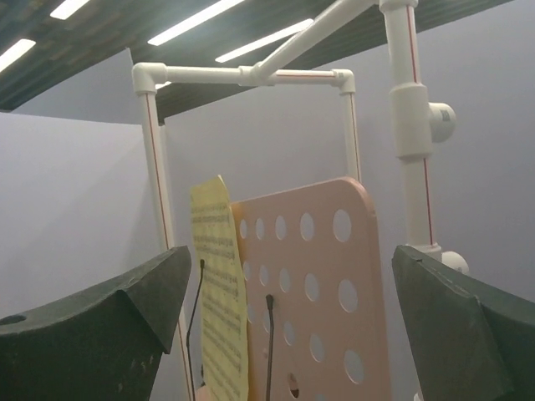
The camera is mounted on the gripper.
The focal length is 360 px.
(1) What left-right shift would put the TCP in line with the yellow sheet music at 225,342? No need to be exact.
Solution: 8 cm to the left.
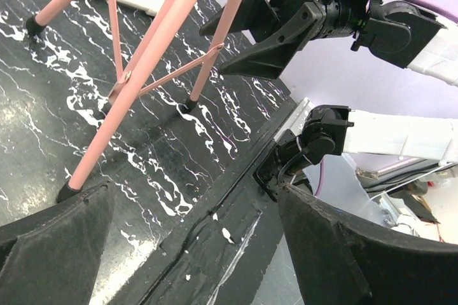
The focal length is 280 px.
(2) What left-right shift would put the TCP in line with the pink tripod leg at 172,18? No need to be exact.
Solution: 2 cm to the left.
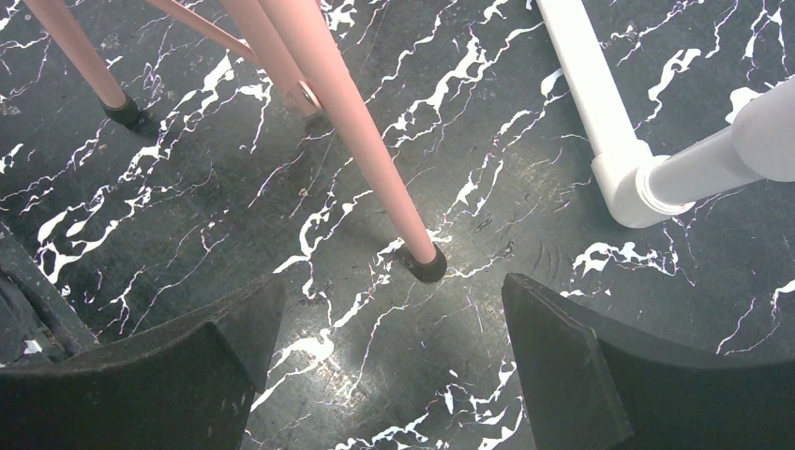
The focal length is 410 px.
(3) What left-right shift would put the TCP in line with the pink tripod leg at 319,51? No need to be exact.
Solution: 2 cm to the left.
